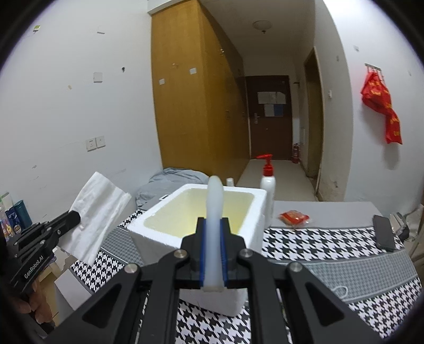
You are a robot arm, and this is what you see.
Q: What's the camera depth reading for the spot at pixel 124,70, in cm?
A: about 103.2 cm
Q: depth of the red packet at 294,218
Give it in cm.
A: about 40.3 cm
Q: If you stretched a string from the tissue at 98,212 straight to the pump bottle at 267,182, how long would it be, in cm?
A: about 35.2 cm
Q: I need to know if the pump bottle at 267,182 is closer than 20 cm to the camera.
A: no
